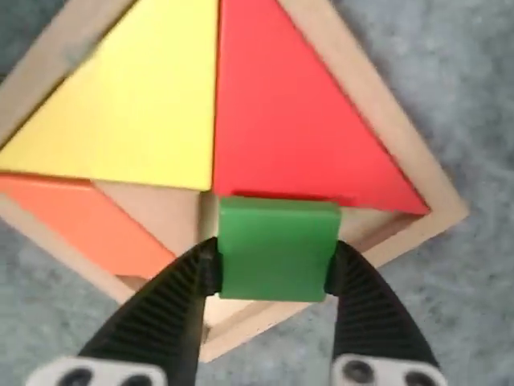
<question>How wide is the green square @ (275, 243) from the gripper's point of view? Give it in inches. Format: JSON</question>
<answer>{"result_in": 1.4}</answer>
